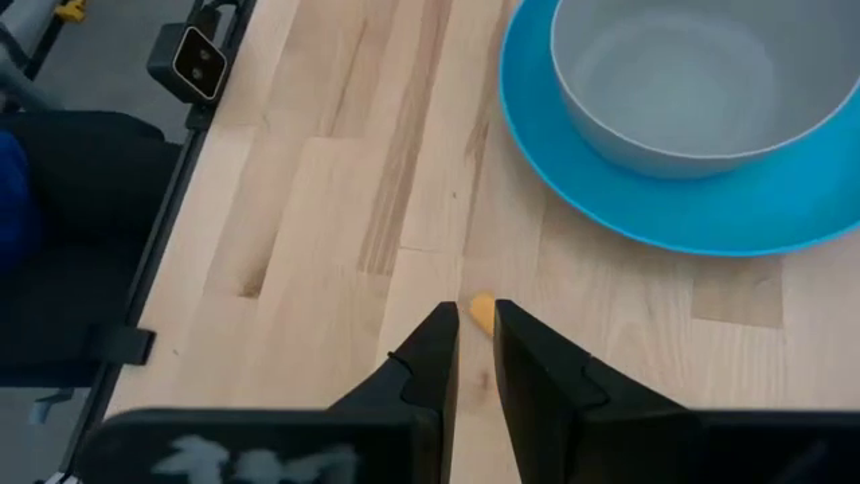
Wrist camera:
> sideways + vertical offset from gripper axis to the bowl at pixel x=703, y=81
Right: 17 cm / up: 6 cm.
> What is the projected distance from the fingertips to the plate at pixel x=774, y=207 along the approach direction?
15 cm.
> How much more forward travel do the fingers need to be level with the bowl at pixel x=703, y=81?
21 cm.
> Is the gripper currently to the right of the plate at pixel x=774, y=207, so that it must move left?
No.
